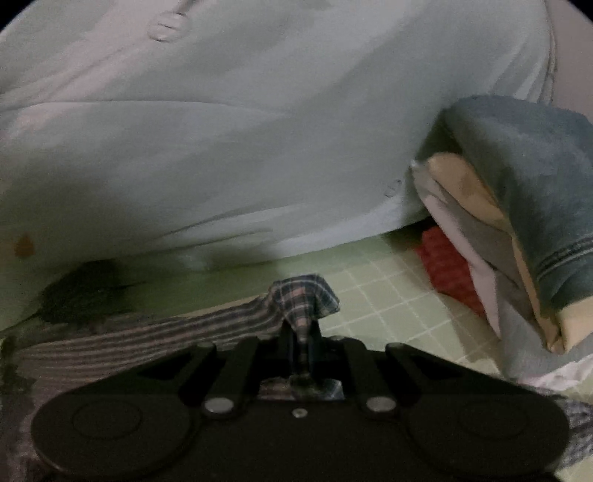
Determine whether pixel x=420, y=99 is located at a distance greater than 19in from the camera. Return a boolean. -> False
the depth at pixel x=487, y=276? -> Around 7.7in
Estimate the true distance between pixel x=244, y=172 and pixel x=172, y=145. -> Around 3.1in
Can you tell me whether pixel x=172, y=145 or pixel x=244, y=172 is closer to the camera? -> Pixel x=172, y=145
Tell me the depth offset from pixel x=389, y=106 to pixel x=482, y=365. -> Around -2.2in
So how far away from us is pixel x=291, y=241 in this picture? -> Around 14.0in
